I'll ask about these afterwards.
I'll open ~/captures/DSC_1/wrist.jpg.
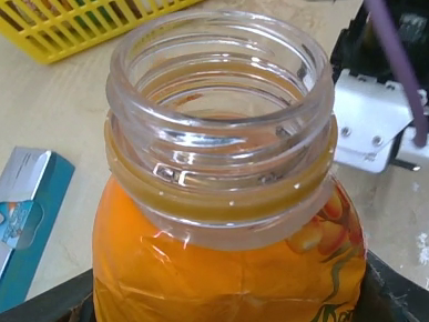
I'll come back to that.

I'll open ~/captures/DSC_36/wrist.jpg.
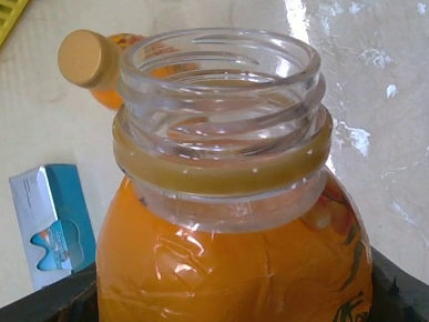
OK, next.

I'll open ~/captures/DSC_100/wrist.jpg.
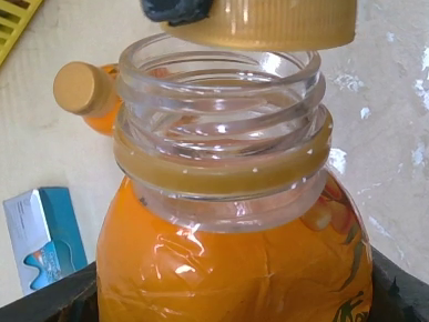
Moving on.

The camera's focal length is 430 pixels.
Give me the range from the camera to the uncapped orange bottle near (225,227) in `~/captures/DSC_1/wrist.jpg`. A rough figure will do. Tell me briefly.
Estimated at 70 millimeters.

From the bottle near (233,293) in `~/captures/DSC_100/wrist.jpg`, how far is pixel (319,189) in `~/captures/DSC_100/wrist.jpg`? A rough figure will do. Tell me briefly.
The distance is about 25 millimeters.

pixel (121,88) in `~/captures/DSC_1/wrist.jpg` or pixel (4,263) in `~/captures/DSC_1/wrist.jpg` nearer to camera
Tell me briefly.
Going with pixel (121,88) in `~/captures/DSC_1/wrist.jpg`.

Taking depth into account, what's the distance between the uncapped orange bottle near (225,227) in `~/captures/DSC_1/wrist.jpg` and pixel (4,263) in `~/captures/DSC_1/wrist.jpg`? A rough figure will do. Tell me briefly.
About 410 millimeters apart.

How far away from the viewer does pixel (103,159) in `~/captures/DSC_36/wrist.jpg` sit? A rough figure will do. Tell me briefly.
455 millimeters or so.

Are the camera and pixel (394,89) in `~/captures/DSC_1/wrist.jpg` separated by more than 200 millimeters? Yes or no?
Yes.

